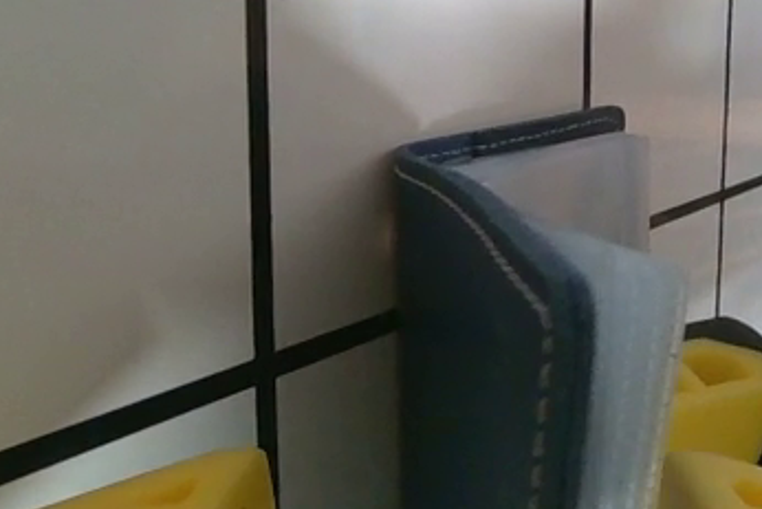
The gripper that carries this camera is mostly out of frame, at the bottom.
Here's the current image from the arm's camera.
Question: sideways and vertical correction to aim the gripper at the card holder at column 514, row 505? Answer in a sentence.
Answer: Shift 0.6 cm to the right and 1.4 cm down.

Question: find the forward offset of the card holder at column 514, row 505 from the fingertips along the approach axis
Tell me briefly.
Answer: Still 1.1 cm.

